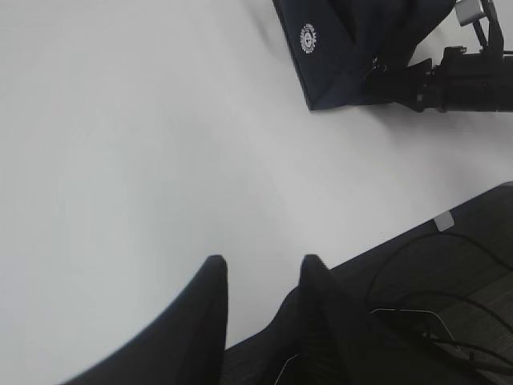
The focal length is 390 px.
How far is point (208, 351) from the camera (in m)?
0.088
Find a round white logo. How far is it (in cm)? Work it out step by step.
Pixel: (309, 35)
Edge pixels: (308, 23), (308, 54)
Apparent span = 54 - 23 = 31 px
Real span ≈ 3.8 cm
Distance = focal length * real span / apparent span = 390 * 3.8 / 31 = 47.8 cm
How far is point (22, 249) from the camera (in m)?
0.461
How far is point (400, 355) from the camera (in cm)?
7.1
